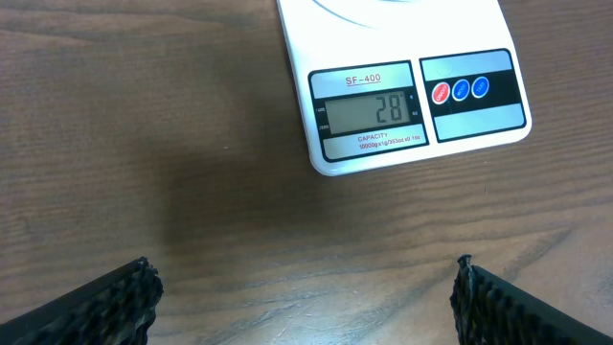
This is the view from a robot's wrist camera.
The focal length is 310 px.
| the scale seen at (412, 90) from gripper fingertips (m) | 0.146 |
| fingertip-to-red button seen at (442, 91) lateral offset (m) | right by 0.085 |
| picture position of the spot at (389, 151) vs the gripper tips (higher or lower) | higher |
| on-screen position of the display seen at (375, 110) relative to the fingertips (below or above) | above |
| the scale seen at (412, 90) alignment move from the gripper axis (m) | right by 0.065, then up by 0.033 |
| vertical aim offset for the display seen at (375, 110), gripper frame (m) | up by 0.023 |
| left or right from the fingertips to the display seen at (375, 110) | right |
